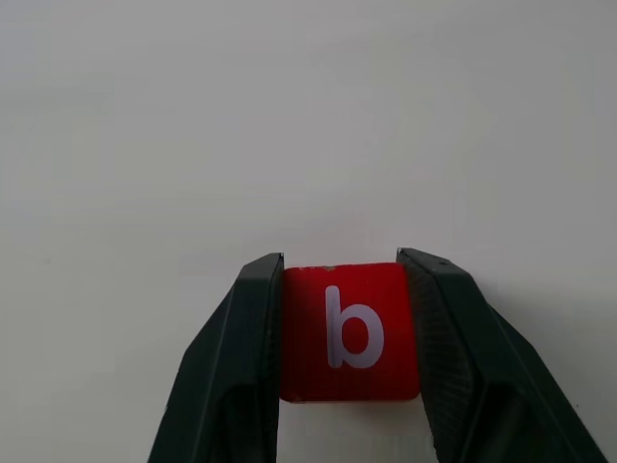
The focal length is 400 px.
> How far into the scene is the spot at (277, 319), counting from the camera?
7.8 centimetres
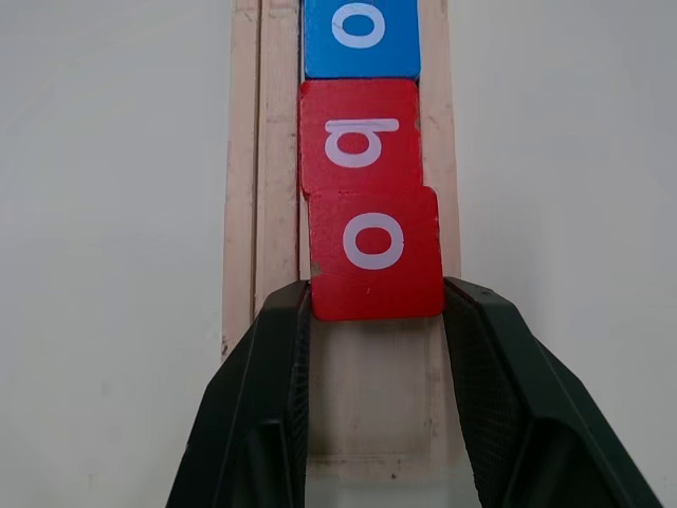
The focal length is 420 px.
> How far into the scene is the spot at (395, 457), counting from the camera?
9.6 centimetres
